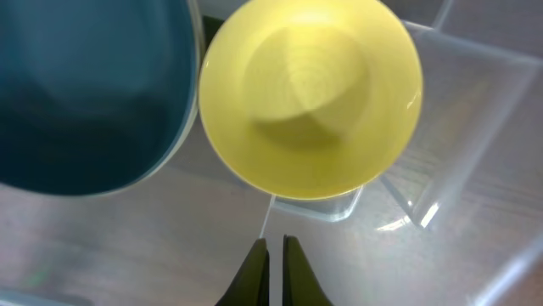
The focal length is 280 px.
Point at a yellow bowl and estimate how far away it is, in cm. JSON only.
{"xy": [311, 75], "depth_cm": 18.9}
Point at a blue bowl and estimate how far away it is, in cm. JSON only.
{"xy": [100, 55], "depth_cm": 19.4}
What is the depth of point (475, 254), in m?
0.27
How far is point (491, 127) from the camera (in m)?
0.21
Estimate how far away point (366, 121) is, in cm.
18.8
